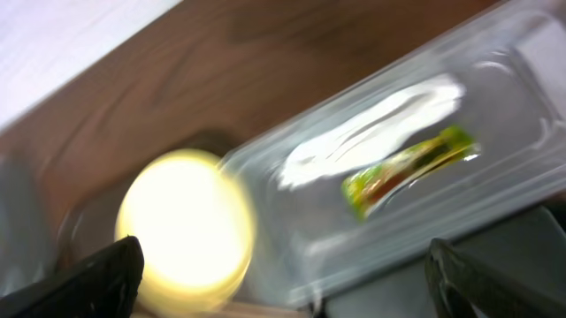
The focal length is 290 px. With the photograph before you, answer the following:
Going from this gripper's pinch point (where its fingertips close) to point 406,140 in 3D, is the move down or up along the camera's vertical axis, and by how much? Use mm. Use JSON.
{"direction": "up", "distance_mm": 52}

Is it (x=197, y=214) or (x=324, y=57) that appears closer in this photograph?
(x=324, y=57)

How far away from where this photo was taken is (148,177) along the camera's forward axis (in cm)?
37.2

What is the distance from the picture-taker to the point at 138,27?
401mm

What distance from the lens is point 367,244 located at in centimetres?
31.2

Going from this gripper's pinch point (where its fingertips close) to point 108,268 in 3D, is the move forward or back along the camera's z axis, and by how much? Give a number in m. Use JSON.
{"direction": "back", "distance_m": 0.018}

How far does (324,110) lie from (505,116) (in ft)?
0.59

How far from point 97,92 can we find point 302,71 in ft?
1.00

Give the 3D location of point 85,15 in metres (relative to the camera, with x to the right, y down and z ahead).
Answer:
(-0.238, -0.174, 0.347)

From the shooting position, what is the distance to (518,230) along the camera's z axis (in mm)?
281

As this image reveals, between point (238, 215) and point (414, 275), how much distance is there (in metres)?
0.21

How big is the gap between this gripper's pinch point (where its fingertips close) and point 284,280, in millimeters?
264

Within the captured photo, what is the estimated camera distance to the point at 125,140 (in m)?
0.40

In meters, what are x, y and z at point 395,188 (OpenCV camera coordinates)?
(0.118, 0.032, 0.294)

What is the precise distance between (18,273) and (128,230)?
0.491 feet

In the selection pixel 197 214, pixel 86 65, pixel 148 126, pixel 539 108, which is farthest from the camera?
pixel 86 65

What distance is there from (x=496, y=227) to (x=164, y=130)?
1.321 feet

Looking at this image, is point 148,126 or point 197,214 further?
point 148,126

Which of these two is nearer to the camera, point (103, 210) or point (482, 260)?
point (482, 260)

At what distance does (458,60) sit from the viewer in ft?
0.96

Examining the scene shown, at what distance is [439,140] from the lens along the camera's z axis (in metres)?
0.28

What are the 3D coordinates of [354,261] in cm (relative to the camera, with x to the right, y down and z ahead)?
(8.1, 11.5, 31.6)

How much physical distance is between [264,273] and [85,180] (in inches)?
11.64

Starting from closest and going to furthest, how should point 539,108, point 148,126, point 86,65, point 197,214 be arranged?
point 539,108
point 197,214
point 148,126
point 86,65

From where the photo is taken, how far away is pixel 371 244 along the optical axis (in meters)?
0.31

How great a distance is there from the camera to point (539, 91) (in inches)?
10.66

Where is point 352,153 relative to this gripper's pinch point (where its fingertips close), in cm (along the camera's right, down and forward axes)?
(7.6, -4.0, 20.8)
